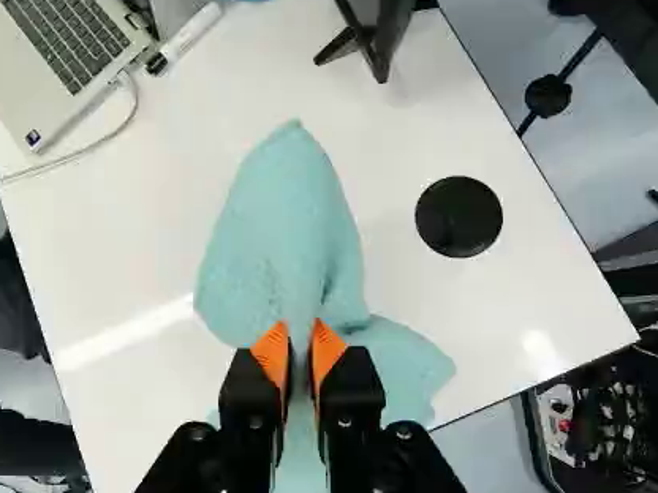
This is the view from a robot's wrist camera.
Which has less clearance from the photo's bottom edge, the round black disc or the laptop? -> the round black disc
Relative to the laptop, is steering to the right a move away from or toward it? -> away from
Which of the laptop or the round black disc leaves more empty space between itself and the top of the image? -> the round black disc
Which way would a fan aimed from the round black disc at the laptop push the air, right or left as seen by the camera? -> left
